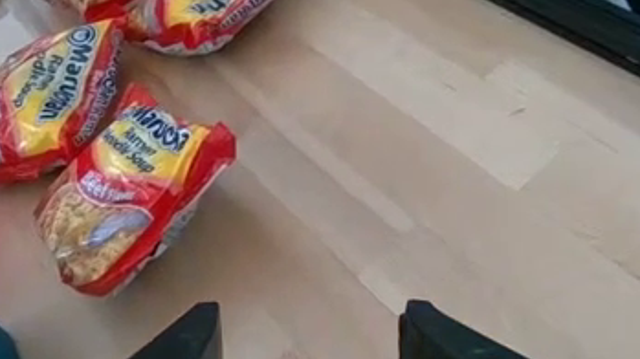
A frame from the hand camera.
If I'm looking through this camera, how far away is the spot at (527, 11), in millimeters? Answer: approximately 391 millimeters
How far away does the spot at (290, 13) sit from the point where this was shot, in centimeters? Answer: approximately 44.7 centimeters
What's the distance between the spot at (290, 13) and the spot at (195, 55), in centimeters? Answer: approximately 7.6 centimeters
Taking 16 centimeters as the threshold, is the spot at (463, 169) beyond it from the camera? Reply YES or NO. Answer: YES
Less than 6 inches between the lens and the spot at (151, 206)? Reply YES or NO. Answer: NO
